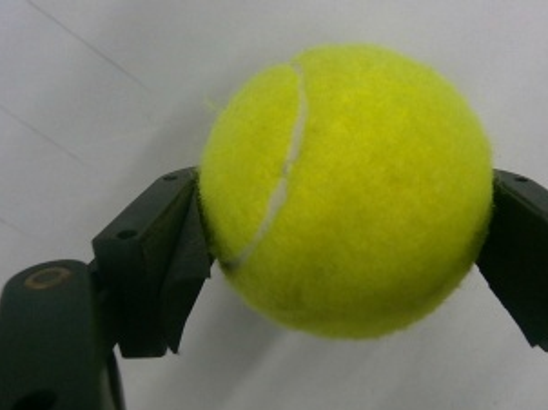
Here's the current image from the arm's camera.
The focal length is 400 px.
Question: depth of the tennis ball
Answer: The camera is 6.4 cm from the tennis ball.

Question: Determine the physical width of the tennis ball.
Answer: Approximately 5.8 cm.

